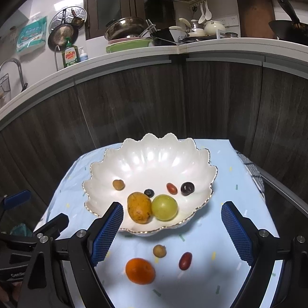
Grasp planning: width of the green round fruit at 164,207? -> about 1.9 inches
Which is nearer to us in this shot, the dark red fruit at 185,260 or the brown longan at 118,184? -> the dark red fruit
